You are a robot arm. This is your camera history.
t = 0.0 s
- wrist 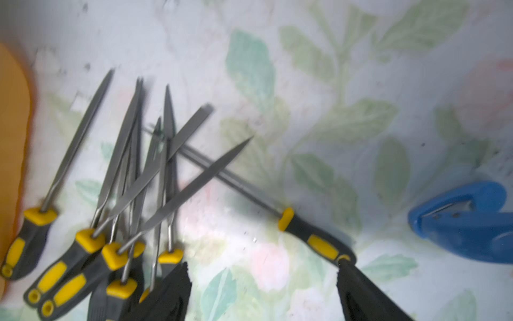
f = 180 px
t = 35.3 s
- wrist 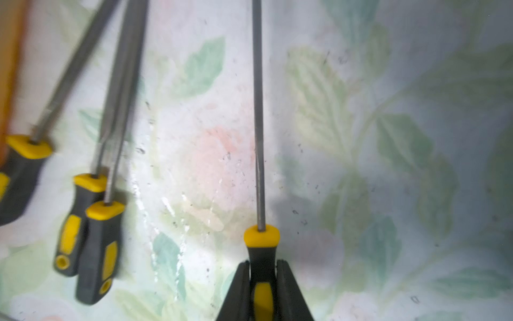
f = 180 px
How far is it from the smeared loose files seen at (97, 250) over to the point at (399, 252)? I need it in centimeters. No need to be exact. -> 18 cm
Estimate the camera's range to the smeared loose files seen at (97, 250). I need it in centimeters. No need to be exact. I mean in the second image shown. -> 10 cm
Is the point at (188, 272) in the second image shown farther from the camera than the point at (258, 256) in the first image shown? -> No
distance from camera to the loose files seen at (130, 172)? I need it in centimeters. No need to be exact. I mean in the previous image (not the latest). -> 14 cm
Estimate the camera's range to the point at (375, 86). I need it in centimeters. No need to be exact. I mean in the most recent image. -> 9 cm
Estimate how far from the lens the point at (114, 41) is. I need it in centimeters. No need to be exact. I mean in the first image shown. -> 13 cm
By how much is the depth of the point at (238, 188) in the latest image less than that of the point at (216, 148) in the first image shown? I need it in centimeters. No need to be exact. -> 3 cm
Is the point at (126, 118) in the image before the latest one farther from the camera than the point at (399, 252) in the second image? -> Yes
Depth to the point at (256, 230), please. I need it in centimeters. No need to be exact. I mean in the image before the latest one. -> 14 cm
